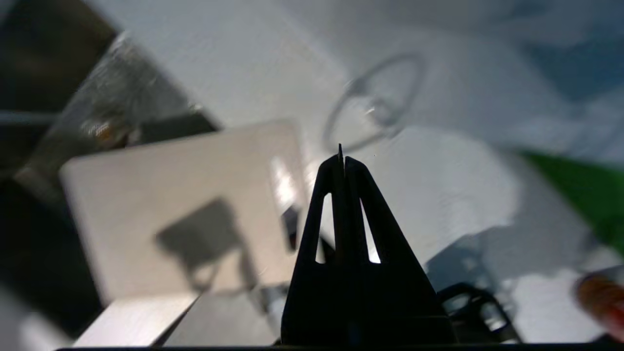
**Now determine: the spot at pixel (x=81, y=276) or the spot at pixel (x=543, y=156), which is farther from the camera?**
the spot at pixel (x=81, y=276)

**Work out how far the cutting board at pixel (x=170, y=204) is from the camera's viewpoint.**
486 millimeters

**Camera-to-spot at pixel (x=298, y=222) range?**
478 millimeters

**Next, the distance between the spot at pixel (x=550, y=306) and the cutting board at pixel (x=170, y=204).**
586 millimeters

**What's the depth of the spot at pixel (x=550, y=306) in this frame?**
443 millimeters

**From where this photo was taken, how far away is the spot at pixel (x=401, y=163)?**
462 millimeters

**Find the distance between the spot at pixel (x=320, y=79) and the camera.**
453 millimeters

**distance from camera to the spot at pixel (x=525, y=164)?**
442 millimeters

